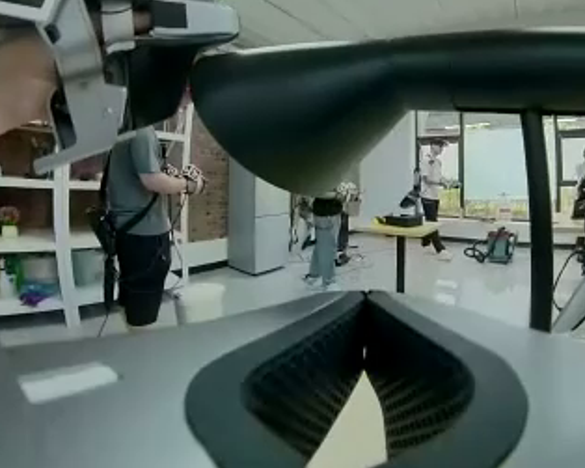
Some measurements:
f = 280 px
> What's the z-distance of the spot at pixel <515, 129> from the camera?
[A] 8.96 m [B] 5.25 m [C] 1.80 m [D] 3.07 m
[D] 3.07 m
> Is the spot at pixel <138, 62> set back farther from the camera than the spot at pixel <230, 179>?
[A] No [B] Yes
[A] No
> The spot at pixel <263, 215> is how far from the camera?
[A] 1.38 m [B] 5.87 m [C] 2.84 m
[C] 2.84 m
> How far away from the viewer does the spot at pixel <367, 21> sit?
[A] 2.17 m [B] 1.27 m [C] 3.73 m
[A] 2.17 m
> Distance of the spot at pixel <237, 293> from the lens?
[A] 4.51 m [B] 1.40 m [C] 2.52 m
[C] 2.52 m
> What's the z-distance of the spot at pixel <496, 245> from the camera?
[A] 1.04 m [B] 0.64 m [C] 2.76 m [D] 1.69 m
[C] 2.76 m
